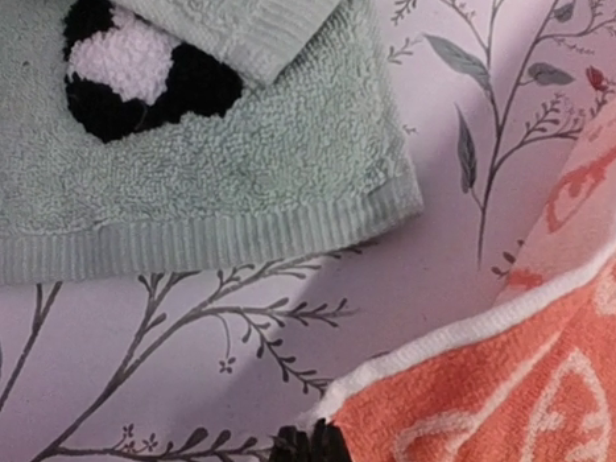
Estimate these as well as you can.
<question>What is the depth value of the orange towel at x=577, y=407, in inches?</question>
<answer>4.7 in</answer>
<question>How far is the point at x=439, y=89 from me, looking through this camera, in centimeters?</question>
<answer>13.8 cm</answer>
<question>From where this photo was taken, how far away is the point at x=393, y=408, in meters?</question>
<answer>0.114 m</answer>
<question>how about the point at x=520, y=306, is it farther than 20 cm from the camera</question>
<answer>No</answer>
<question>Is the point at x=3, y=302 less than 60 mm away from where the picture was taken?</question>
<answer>No</answer>
